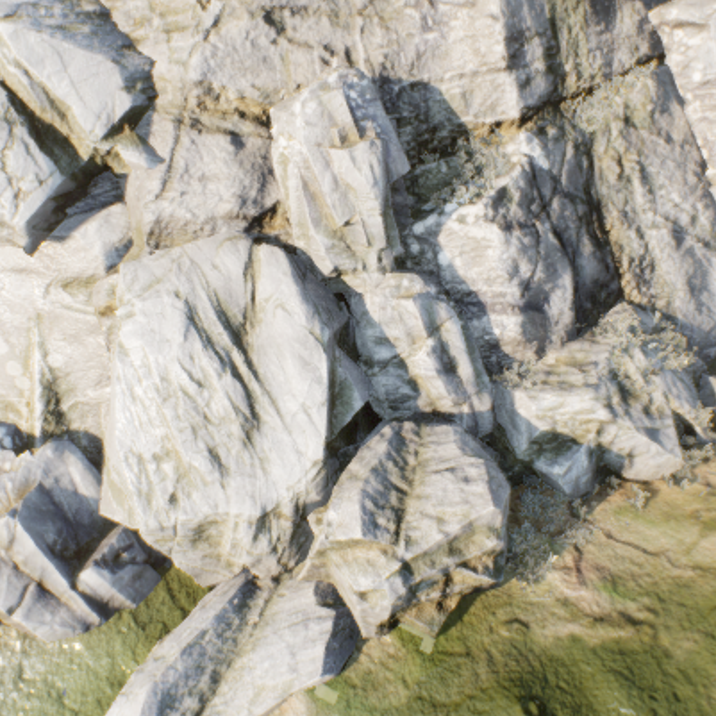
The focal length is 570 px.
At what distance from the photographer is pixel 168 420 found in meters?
10.9

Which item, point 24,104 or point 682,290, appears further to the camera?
point 682,290

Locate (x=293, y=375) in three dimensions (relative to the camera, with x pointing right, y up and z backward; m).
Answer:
(-1.28, -0.30, -11.03)

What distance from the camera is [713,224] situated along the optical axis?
46.2 ft

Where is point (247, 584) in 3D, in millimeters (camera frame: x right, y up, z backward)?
(-2262, -4477, -11677)

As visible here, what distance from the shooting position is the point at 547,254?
496 inches

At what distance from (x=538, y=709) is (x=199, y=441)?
23.4 feet

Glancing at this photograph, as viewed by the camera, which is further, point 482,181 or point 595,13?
point 595,13

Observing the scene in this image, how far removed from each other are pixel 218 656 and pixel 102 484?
13.6ft

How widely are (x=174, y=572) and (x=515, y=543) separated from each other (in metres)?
7.01

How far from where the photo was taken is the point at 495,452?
477 inches

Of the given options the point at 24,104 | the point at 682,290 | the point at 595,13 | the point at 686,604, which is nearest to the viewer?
the point at 686,604

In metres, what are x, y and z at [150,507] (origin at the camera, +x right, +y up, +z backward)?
(-3.96, -2.79, -10.83)

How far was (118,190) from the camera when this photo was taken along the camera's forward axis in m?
12.2

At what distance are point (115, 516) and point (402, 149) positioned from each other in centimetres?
989

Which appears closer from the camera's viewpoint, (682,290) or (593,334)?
(593,334)

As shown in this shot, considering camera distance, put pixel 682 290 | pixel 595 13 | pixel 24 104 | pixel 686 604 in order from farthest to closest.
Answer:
pixel 682 290 > pixel 595 13 > pixel 24 104 > pixel 686 604

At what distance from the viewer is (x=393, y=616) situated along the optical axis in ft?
34.8

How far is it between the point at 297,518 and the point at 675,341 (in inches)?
370

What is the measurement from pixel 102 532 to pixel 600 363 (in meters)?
11.0

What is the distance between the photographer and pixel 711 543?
10.9 m

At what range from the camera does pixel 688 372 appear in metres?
13.3

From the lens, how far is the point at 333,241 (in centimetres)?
1153
